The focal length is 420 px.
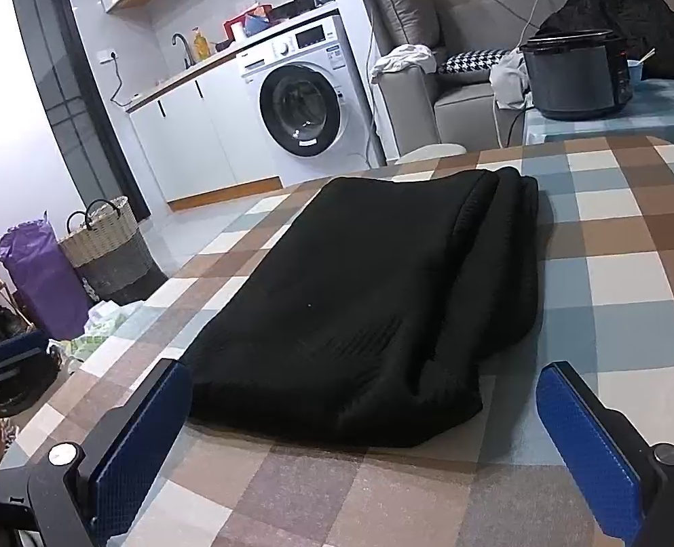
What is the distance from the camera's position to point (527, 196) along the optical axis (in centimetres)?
39.0

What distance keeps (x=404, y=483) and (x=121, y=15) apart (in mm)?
4203

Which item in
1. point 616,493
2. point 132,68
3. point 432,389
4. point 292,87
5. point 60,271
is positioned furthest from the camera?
point 132,68

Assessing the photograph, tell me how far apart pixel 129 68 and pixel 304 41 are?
2.059 metres

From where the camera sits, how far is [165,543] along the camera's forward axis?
20.1 centimetres

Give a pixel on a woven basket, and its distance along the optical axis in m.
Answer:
(107, 250), 1.630 m

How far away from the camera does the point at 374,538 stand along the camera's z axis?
179 millimetres

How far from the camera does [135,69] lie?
10.269ft

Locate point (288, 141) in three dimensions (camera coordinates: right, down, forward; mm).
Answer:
(-297, -785, 2381)

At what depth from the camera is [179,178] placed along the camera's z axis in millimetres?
3191

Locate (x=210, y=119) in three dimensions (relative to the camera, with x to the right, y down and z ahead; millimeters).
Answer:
(-922, -1096, 2754)

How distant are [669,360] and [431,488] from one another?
0.549 feet

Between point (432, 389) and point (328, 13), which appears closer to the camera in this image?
point (432, 389)

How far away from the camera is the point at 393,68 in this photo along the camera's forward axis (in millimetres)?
1656

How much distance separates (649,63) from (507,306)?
5.296 feet

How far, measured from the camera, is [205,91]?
2.647m

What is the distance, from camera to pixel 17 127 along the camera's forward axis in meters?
1.781

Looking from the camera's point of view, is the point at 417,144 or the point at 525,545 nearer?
the point at 525,545
